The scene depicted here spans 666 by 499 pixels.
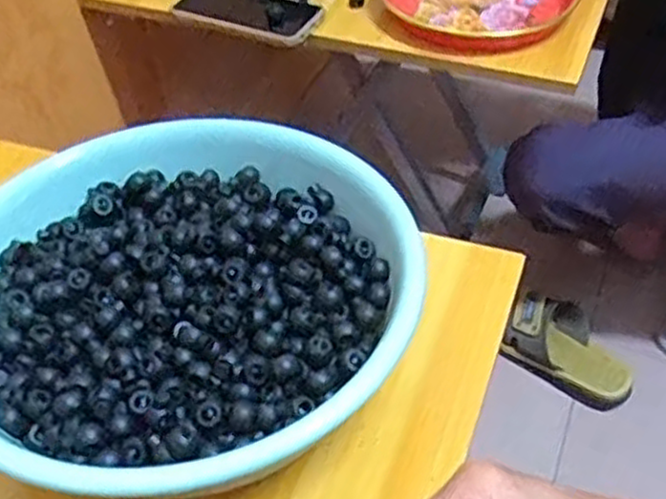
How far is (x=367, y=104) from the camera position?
3.613ft

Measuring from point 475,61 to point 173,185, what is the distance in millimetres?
389

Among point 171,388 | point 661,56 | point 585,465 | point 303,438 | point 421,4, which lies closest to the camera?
point 303,438

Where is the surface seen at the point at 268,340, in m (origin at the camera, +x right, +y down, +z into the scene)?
(-0.039, 0.055, 0.461)

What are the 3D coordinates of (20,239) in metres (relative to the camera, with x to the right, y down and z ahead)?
(-0.215, -0.006, 0.539)

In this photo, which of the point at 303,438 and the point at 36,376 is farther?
the point at 36,376

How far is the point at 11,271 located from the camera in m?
0.517

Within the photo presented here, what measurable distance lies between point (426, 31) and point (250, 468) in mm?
570

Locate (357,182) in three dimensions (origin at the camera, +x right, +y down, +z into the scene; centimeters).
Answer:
(1.8, -4.6, 54.0)

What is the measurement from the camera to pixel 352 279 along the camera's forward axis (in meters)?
0.497

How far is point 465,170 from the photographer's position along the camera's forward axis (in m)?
1.429

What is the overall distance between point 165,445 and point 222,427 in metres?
0.032

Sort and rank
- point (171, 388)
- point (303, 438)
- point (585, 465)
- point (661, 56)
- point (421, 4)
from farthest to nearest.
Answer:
point (661, 56), point (585, 465), point (421, 4), point (171, 388), point (303, 438)

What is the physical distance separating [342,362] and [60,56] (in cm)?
66.4

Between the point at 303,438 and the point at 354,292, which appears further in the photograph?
the point at 354,292

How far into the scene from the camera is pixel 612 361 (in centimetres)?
109.0

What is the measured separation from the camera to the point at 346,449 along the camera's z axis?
1.628 ft

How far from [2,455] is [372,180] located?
0.944ft

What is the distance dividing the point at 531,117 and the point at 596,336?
0.381 m

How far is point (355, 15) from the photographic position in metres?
0.875

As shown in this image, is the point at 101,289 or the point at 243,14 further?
the point at 243,14

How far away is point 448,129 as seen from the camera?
4.458ft

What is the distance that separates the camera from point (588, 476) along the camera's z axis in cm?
103.8
